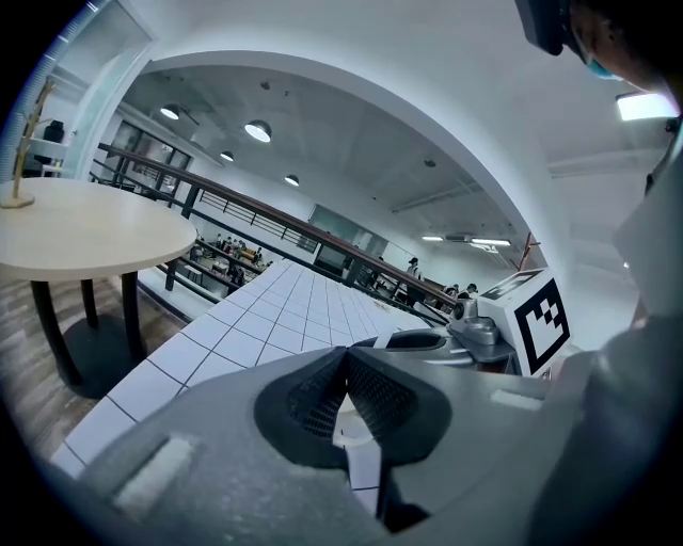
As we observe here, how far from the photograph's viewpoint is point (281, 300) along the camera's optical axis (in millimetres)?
420

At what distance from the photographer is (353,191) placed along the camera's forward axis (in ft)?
17.023

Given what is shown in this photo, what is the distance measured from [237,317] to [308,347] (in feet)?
0.495

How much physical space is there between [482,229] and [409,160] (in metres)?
2.969

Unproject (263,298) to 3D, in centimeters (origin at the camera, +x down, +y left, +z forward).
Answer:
(6.8, 20.2, 38.1)

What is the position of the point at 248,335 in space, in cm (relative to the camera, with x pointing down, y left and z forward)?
(11.1, 16.4, 24.5)

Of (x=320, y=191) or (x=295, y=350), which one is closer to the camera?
(x=295, y=350)

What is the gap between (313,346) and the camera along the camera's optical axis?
309 mm

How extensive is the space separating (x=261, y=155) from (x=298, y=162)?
134.9 centimetres

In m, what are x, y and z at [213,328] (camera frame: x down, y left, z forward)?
(0.094, 0.208, 0.211)

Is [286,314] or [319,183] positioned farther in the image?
[319,183]

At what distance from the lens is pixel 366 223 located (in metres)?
5.359

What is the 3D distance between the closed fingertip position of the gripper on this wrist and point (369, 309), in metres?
0.645

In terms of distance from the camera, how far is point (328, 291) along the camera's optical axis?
69.1cm

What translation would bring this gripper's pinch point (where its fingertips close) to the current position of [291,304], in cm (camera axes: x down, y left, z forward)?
(3.9, 14.9, 32.0)

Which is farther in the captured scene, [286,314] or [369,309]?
[369,309]

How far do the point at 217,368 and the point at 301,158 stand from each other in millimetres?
6166

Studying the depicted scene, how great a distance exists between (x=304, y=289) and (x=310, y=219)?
5097 mm

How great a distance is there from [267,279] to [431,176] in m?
4.302

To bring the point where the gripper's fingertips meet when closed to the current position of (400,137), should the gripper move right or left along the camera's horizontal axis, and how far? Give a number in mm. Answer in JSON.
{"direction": "right", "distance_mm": 1159}

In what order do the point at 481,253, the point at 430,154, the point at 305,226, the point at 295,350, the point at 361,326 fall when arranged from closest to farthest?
the point at 295,350
the point at 361,326
the point at 305,226
the point at 430,154
the point at 481,253

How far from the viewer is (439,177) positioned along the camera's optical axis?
314.0cm

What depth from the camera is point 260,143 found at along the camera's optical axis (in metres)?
4.320

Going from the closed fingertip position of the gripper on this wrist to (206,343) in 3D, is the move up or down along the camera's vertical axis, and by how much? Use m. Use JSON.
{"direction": "down", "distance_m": 0.052}

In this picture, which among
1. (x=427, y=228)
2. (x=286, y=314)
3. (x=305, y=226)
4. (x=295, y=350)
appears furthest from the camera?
(x=427, y=228)

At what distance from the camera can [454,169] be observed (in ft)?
8.563

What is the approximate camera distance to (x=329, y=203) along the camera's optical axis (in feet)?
16.862
